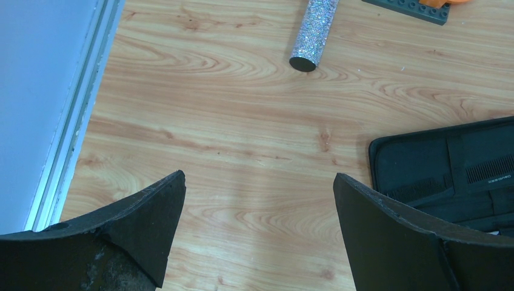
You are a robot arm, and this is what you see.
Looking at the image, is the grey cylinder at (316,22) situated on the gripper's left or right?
right
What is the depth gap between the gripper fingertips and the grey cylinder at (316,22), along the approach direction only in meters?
0.270 m
